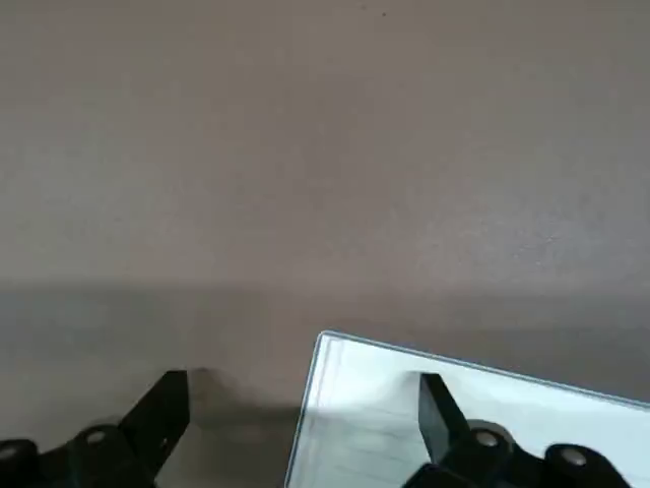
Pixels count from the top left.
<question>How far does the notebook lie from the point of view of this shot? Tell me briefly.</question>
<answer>About 0.144 m.</answer>
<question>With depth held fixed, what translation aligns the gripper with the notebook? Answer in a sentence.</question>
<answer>That's 0.020 m right and 0.018 m down.</answer>
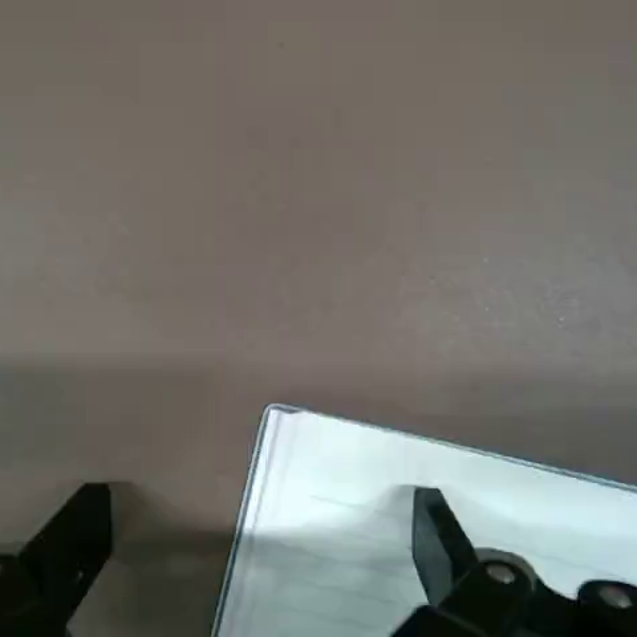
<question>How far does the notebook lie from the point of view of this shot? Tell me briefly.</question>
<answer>About 0.142 m.</answer>
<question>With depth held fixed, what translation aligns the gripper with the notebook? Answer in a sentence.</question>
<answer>That's 0.017 m right and 0.014 m down.</answer>
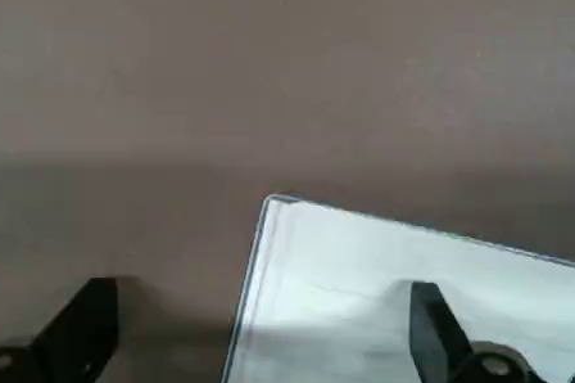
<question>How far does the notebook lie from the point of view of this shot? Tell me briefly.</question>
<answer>About 0.142 m.</answer>
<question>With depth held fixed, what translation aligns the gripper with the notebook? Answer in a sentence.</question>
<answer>That's 0.016 m right and 0.013 m down.</answer>
